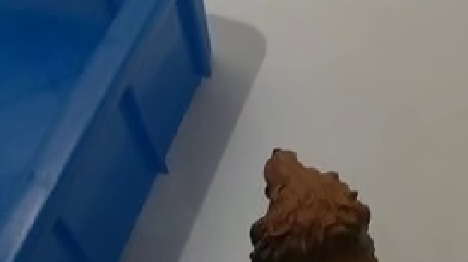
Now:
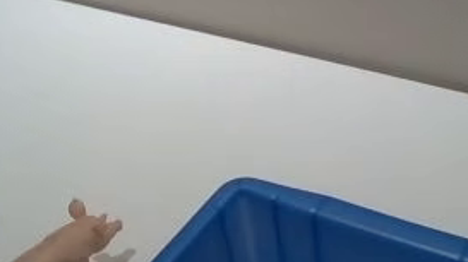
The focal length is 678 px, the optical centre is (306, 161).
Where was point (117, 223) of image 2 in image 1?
out of view
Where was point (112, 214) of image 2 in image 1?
out of view
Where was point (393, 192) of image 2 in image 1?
out of view
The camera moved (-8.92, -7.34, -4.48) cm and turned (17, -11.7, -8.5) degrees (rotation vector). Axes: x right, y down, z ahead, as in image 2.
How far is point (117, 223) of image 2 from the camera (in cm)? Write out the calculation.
In image 1: out of view, so can't triangulate
Depth by eye ≈ 39.2 cm
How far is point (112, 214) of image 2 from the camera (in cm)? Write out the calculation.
In image 1: out of view, so can't triangulate
Depth by eye ≈ 44.9 cm
